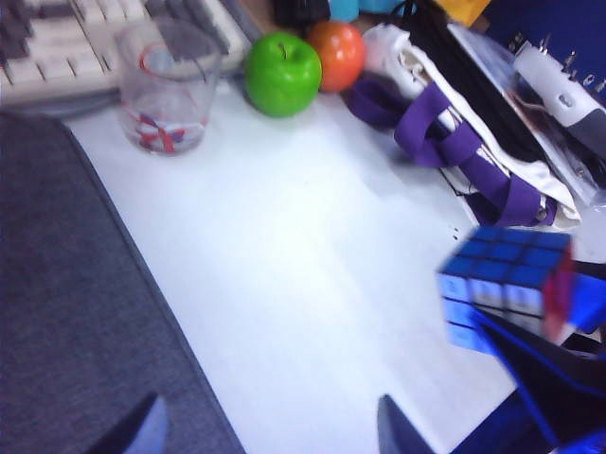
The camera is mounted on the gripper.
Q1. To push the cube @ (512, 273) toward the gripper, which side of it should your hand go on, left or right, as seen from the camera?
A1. right

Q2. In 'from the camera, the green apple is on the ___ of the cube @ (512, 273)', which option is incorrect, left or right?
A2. right

